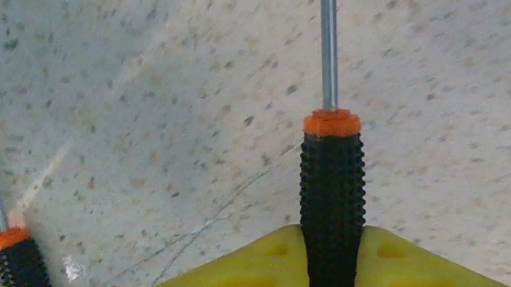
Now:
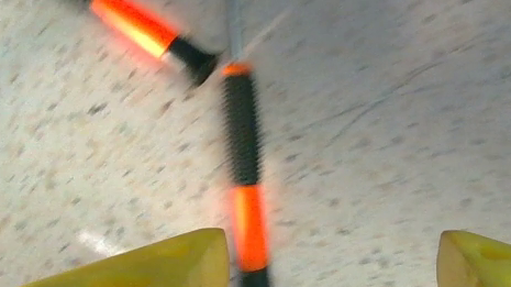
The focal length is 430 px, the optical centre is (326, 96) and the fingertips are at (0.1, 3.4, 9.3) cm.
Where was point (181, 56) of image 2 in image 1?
out of view
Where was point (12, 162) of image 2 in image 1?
out of view
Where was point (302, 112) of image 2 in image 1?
[109, 261]
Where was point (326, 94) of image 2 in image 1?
[135, 233]
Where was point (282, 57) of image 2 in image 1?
[71, 203]
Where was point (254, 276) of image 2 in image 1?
out of view
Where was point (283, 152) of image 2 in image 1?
out of view
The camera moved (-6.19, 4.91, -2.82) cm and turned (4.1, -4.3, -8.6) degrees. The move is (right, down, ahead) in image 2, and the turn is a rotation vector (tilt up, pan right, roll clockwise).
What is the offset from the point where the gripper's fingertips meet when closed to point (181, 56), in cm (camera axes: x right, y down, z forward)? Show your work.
Match in image 1: out of view, so can't triangulate
Depth by eye ≈ 15.7 cm
Right of the camera = (x − centre x) × depth / focal length = (181 − 326) × 15.7 / 430 = -5.3 cm
Down from the camera = (y − centre y) × depth / focal length = (56 − 96) × 15.7 / 430 = -1.5 cm
Offset = (right, down, depth) − fingertips = (-5.3, -1.5, 15.7) − (0.1, 3.4, 9.3) = (-5.4, -4.9, 6.4) cm
Between the fingers? no
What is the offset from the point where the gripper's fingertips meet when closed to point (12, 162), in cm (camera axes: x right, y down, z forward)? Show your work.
Match in image 1: out of view, so can't triangulate
Depth by eye ≈ 16.1 cm
Right of the camera = (x − centre x) × depth / focal length = (12 − 326) × 16.1 / 430 = -11.8 cm
Down from the camera = (y − centre y) × depth / focal length = (162 − 96) × 16.1 / 430 = 2.5 cm
Offset = (right, down, depth) − fingertips = (-11.8, 2.5, 16.1) − (0.1, 3.4, 9.3) = (-11.9, -0.9, 6.8) cm
Between the fingers? no
